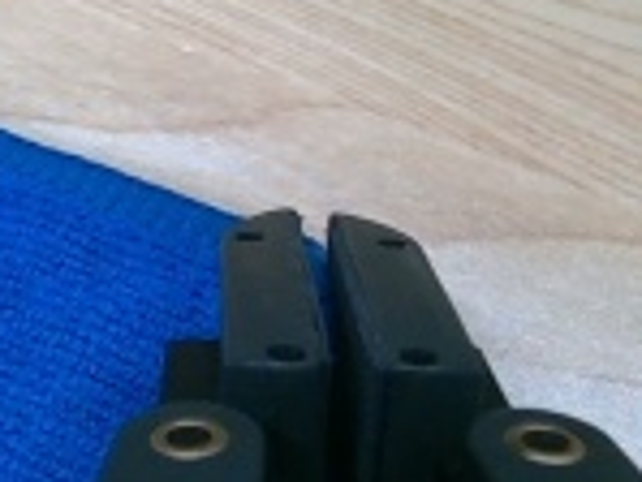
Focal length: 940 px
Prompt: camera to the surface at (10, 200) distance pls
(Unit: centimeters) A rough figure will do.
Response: roughly 10 cm

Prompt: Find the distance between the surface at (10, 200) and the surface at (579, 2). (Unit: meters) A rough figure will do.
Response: roughly 0.09 m

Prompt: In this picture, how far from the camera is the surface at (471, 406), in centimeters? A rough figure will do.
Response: roughly 8 cm

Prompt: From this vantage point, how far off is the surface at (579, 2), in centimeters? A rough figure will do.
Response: roughly 15 cm

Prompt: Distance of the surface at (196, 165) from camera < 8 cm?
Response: no

